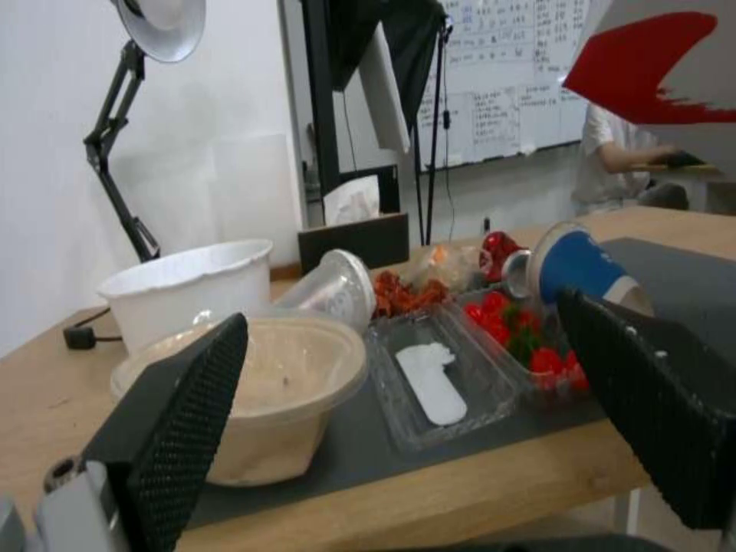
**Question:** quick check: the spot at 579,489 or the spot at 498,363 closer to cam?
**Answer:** spot at 579,489

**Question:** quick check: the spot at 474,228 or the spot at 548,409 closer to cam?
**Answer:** spot at 548,409

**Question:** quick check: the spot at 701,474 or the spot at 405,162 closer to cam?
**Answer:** spot at 701,474

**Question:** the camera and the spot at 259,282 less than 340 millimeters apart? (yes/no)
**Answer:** No

